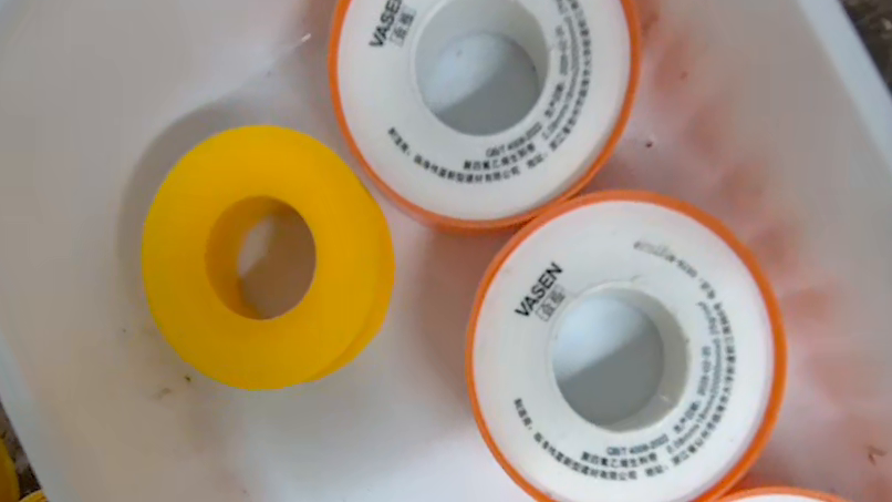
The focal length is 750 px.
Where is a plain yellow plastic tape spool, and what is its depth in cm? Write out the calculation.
Pixel: (259, 168)
Edges: (180, 161), (348, 362)
Size in pixels = √((348 - 180)² + (362 - 161)²) = 262 px
True size ≈ 6.0 cm
Distance from the camera = focal length · true size / size in pixels = 750 · 6.0 / 262 = 17.2 cm
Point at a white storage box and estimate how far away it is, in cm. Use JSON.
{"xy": [141, 30], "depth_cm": 16.7}
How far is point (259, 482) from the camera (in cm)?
19.7
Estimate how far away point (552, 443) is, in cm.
17.0
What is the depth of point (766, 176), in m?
0.16
